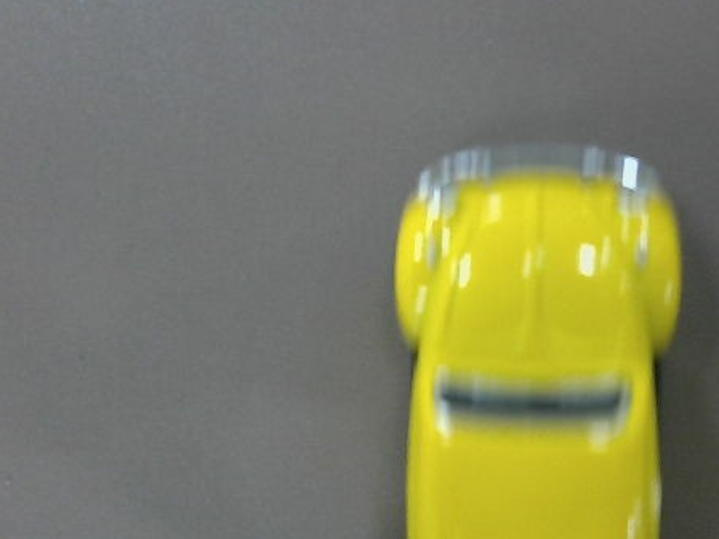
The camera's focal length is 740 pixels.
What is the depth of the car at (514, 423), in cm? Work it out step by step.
Physical span ~ 4.0 cm
Endpoints: (409, 423), (657, 423)
Apparent span = 657 - 409 = 248 px
Distance = focal length * physical span / apparent span = 740 * 4.0 / 248 = 11.9 cm
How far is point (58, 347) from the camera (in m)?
0.159
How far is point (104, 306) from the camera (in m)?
0.157
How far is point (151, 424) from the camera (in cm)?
15.9
